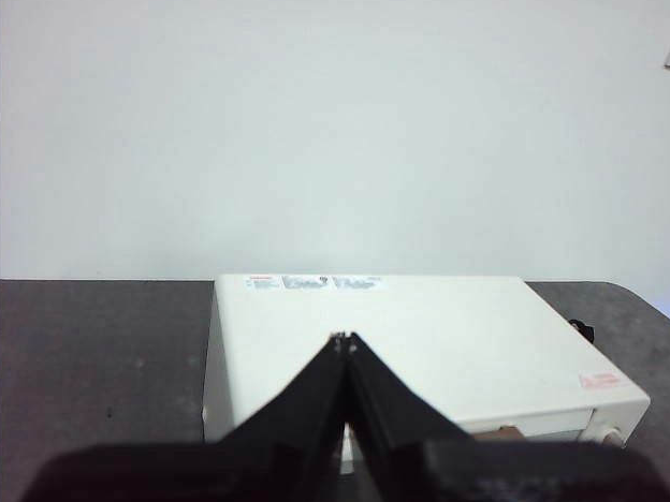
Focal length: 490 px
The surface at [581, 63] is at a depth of 762 millimetres.
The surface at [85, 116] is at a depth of 640 millimetres.
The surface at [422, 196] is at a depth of 814 millimetres.
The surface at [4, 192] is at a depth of 662 millimetres.
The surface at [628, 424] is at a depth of 424 millimetres.
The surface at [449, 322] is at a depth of 459 millimetres.
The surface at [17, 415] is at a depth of 527 millimetres.
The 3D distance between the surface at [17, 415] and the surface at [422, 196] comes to 623 millimetres.
